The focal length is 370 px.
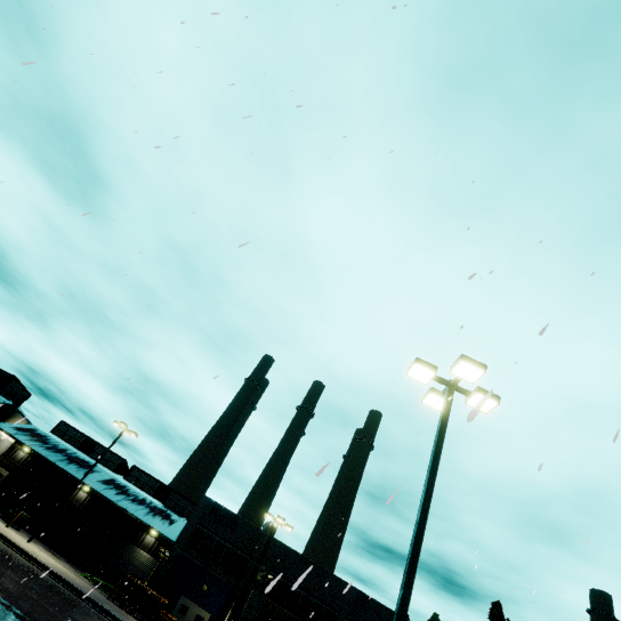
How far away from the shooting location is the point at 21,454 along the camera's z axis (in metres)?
41.1

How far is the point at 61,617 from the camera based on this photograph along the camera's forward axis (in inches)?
558

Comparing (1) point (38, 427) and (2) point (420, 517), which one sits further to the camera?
(1) point (38, 427)

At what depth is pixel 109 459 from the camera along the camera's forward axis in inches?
1796

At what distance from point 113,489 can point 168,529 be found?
25.4 feet

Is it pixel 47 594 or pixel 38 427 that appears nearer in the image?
pixel 47 594

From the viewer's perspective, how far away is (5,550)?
1913 centimetres

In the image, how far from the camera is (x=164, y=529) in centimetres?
3554

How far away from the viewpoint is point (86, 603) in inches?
781

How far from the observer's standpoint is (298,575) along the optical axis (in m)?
33.4

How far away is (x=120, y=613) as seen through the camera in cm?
2202

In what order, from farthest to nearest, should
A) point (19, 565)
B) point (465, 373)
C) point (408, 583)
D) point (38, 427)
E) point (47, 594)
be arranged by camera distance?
point (38, 427) > point (19, 565) > point (47, 594) > point (465, 373) > point (408, 583)

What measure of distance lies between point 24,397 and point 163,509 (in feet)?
76.4

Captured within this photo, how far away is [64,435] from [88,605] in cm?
3327

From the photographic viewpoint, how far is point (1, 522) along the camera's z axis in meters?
27.5

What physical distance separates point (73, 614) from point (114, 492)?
2444 centimetres

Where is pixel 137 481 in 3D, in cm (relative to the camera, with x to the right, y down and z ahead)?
(-2206, 2187, 4472)

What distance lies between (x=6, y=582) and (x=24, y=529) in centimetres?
2663

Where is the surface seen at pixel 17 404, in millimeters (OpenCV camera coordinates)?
(-37004, 12050, 43724)

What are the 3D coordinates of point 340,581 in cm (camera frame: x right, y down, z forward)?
(275, 2554, 3386)

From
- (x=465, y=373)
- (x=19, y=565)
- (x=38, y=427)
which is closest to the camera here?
(x=465, y=373)

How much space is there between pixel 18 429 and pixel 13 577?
31.6m
